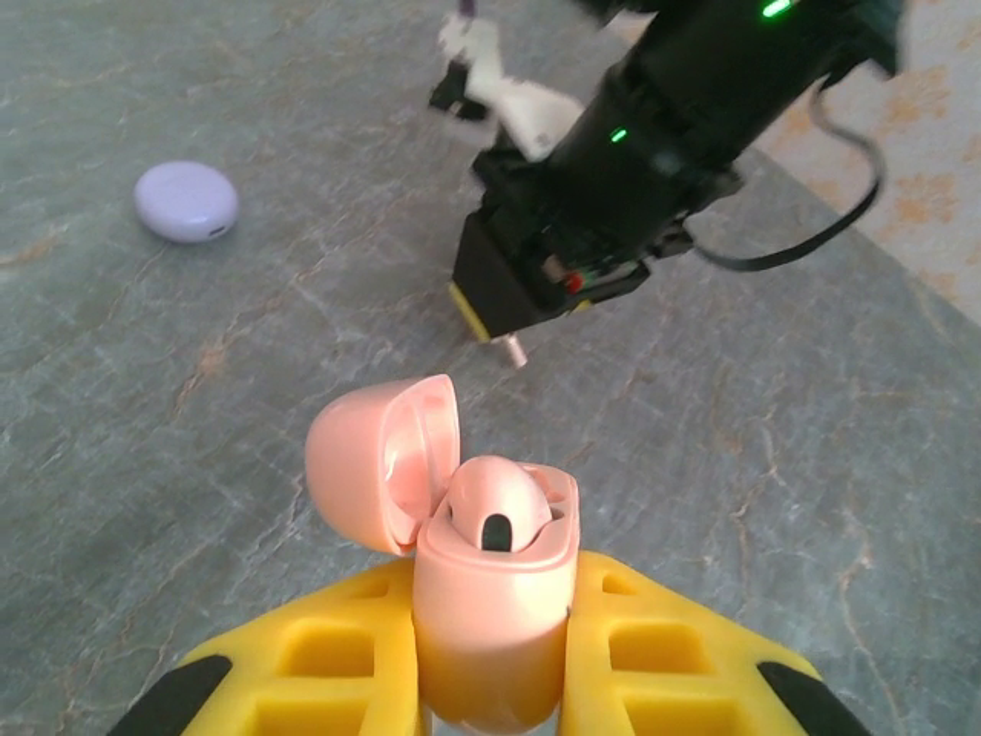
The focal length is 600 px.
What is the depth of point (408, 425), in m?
0.084
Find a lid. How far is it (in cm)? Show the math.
Position in the image: (383, 448)
Edge pixels: (376, 386), (392, 553)
Size in the image = sqrt((392 - 376)**2 + (553 - 386)**2) = 168 px
Physical size ~ 2.2 cm
Depth = focal length * physical size / size in the image = 600 * 2.2 / 168 = 7.9 cm
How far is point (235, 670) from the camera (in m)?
0.060
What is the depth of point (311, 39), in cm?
46.1
